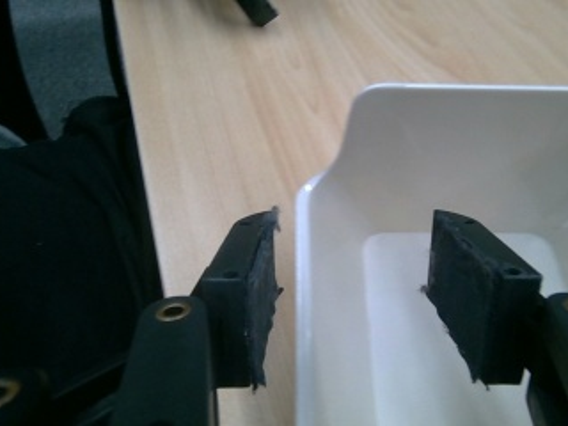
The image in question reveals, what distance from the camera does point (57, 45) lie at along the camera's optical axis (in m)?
1.25

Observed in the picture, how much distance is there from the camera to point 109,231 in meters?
0.27

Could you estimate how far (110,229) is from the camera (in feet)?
0.88

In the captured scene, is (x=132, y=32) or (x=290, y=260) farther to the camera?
(x=132, y=32)

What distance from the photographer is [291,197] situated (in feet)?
0.81

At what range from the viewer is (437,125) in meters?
0.15

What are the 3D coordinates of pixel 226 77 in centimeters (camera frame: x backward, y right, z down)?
(-29.8, -4.3, -10.3)

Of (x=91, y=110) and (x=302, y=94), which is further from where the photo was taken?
(x=91, y=110)

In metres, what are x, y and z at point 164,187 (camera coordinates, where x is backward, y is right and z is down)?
(-0.248, -0.073, -0.016)

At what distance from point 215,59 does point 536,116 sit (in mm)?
239

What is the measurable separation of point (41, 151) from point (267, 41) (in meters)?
0.20

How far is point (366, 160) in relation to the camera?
0.17 metres

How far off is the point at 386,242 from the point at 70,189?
0.726ft

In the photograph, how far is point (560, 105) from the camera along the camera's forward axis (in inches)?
5.24

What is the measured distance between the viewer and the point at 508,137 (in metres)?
0.16

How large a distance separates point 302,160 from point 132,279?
13.3 cm

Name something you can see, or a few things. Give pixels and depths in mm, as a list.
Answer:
- white box (494, 151): 163 mm

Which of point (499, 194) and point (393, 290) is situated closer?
point (499, 194)
